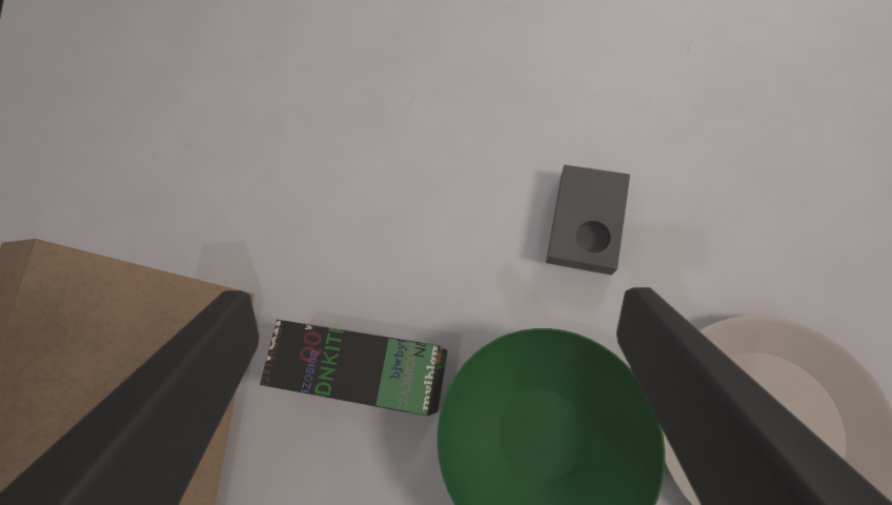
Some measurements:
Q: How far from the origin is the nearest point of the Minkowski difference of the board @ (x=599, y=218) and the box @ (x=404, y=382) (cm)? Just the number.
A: 9.9
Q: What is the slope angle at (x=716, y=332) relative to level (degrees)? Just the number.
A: 26
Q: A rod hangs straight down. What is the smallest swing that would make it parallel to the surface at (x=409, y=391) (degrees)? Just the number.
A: 90
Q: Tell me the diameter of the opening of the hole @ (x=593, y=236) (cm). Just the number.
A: 2.5
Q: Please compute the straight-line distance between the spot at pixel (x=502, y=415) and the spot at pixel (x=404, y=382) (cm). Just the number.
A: 7.9
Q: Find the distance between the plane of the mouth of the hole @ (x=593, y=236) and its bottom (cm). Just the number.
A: 1.0
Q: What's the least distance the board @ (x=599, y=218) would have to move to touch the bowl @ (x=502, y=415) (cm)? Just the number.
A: 5.9
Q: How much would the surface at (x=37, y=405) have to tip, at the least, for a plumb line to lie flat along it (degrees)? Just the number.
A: 17
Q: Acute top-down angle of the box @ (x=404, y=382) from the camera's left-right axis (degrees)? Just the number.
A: 9
